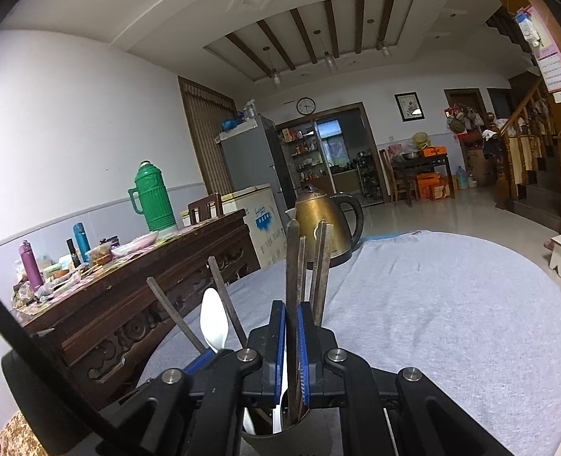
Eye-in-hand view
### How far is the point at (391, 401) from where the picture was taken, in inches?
2.2

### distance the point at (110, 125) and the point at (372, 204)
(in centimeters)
443.6

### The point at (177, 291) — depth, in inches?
24.6

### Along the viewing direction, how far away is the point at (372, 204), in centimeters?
454.2

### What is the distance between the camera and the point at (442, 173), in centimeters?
357.5

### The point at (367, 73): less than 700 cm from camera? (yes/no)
Yes.

